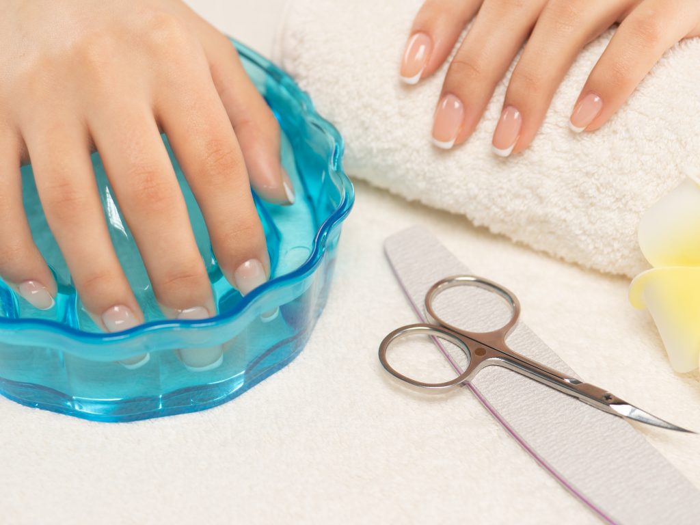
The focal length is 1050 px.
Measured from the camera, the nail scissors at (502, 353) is 28 cm away.
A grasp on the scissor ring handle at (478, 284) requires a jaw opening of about 2 cm.
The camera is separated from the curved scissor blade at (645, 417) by 26 cm.
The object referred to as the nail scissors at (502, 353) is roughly 8 cm long.
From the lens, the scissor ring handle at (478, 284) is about 31 cm away.
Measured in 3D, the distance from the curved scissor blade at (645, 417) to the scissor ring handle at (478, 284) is 7 cm.
